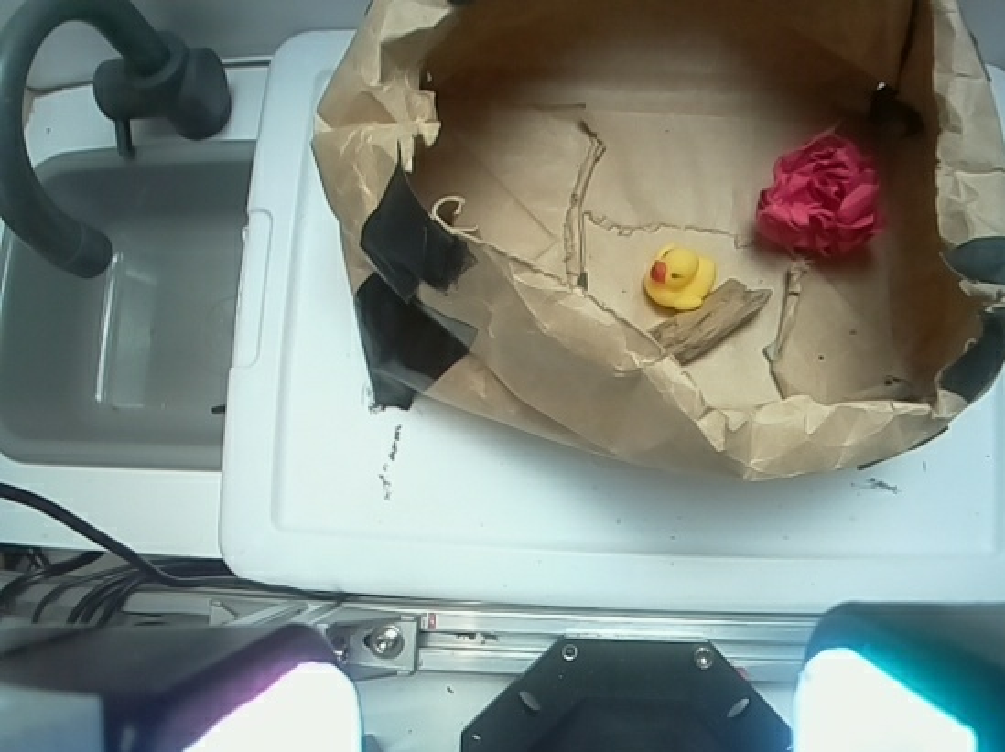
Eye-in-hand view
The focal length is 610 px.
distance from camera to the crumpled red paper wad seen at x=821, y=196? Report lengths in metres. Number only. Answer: 0.265
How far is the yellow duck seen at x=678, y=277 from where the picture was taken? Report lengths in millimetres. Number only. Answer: 278
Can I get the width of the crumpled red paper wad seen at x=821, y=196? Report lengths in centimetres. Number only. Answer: 5.1
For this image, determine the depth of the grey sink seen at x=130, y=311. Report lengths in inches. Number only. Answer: 12.3
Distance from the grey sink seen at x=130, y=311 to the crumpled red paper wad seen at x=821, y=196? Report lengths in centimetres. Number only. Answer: 35.4
